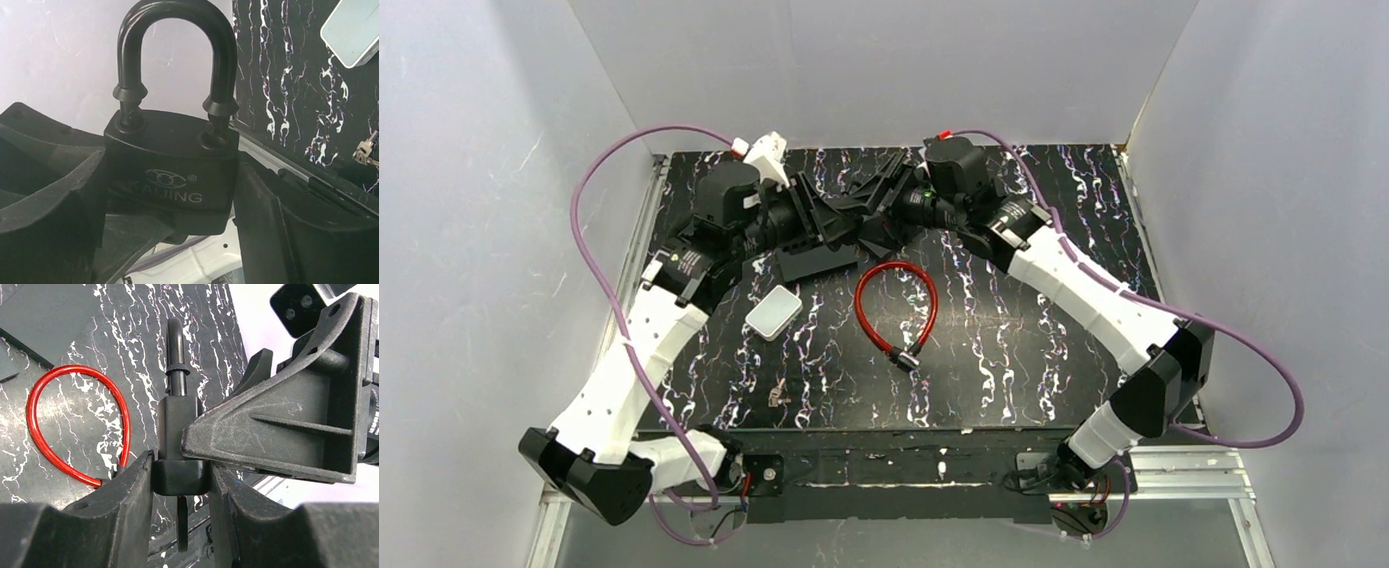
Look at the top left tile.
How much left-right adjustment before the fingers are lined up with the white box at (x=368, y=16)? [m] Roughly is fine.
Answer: 0.23 m right, approximately.
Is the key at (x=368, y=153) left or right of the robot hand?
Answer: That's right.
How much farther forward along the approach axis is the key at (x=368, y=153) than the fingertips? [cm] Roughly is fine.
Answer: About 16 cm, forward only.
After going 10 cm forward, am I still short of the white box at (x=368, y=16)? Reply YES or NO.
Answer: YES
